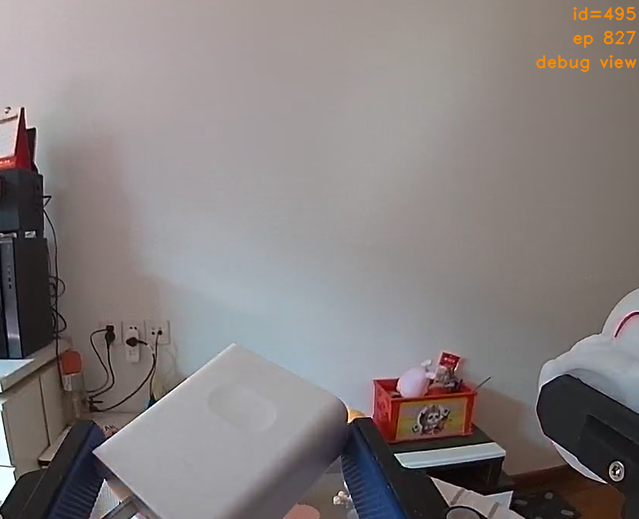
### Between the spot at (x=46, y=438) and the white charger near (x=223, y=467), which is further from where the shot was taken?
The spot at (x=46, y=438) is further away.

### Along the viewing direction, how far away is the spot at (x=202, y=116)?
I'd say 1.59 m.

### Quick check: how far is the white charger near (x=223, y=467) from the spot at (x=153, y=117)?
Close to 1.67 m.

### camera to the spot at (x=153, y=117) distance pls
It's about 1.56 m away.

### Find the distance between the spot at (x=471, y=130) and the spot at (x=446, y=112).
Straight line: 0.12 m.

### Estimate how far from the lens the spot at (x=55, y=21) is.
I'd say 1.48 m.

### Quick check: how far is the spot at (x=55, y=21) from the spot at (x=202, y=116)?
About 0.75 m, straight-line.

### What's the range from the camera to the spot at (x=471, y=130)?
Looks like 1.77 m.

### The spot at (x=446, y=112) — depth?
The camera is 1.75 m from the spot at (x=446, y=112).

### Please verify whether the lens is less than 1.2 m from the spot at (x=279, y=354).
No

